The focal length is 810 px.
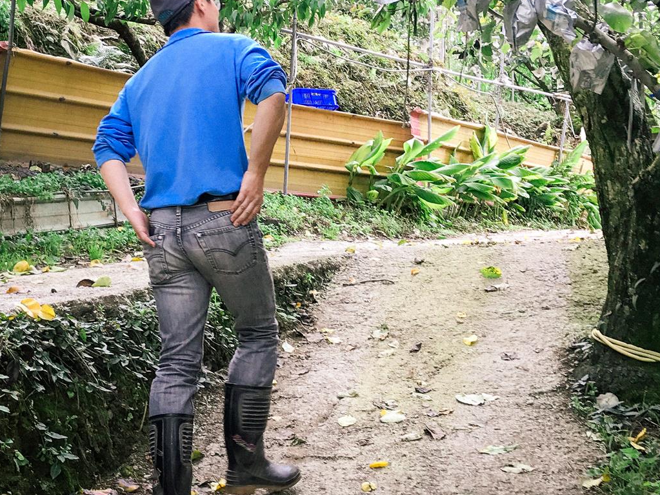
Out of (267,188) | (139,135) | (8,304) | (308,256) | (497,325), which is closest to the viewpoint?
(139,135)

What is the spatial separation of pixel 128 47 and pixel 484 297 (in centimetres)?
586

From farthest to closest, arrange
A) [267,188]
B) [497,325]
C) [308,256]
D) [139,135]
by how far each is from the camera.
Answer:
[267,188], [308,256], [497,325], [139,135]

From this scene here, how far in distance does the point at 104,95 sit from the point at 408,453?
5.19 metres

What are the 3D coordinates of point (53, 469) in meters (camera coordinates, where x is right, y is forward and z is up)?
(-0.99, 3.02, -0.80)

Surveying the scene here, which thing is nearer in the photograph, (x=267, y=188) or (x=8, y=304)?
(x=8, y=304)

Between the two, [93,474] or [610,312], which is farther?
[610,312]

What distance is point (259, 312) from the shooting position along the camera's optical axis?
2.90m

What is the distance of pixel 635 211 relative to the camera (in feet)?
13.1

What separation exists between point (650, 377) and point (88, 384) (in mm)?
2631

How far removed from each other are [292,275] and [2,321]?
8.81 ft

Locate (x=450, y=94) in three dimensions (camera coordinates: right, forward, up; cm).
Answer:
(214, 1420, 272)

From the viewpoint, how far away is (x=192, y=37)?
2.88 meters

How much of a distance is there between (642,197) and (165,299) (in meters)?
2.44

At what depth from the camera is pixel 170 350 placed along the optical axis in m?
2.80

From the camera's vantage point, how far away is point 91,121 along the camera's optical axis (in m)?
7.53

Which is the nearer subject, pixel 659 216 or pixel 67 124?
pixel 659 216

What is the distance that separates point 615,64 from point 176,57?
2208 millimetres

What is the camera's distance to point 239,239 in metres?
2.78

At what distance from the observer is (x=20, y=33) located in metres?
8.73

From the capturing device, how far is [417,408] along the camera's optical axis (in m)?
4.13

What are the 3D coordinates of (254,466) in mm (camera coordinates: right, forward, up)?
(-274, 3020, -798)

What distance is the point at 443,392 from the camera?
14.1 feet
